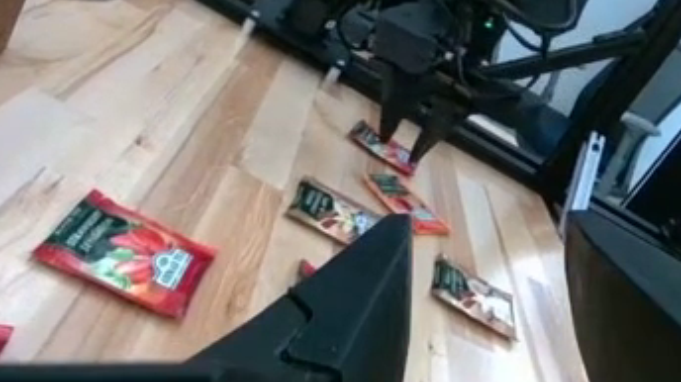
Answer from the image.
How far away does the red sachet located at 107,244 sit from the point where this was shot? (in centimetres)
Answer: About 32.6 centimetres.
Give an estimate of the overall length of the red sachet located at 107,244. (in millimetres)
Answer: About 75 millimetres.
